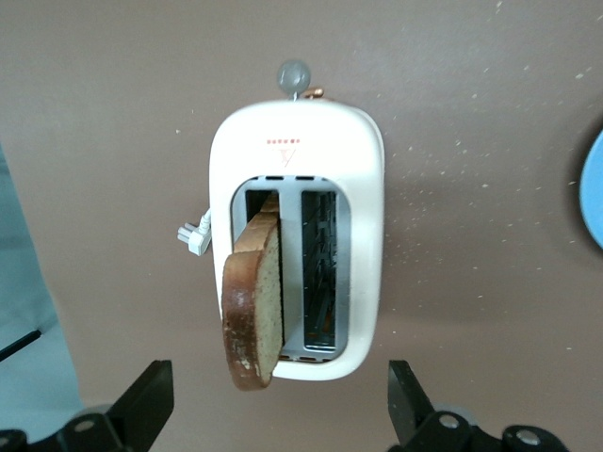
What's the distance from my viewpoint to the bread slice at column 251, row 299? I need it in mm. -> 206 millimetres.
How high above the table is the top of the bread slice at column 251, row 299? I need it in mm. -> 236 millimetres.
